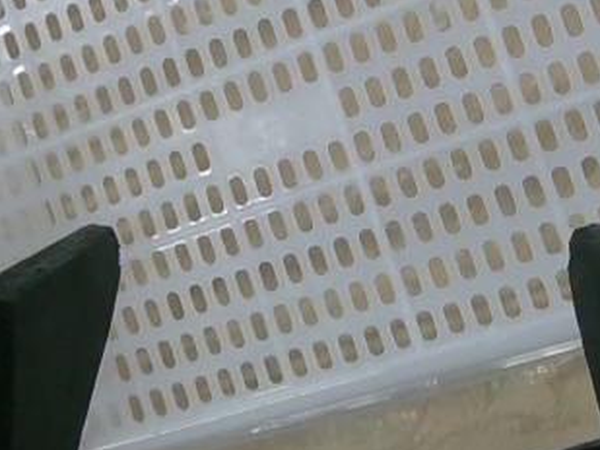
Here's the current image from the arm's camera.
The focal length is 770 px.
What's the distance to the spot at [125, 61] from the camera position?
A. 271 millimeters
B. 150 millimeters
A
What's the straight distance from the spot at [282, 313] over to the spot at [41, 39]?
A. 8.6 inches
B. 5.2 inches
B
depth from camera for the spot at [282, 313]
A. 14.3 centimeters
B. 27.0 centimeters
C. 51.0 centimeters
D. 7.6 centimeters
B
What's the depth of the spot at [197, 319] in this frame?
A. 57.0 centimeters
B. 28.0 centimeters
B
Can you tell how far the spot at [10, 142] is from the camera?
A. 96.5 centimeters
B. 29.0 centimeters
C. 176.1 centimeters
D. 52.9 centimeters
B
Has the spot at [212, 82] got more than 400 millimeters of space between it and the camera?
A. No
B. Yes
A
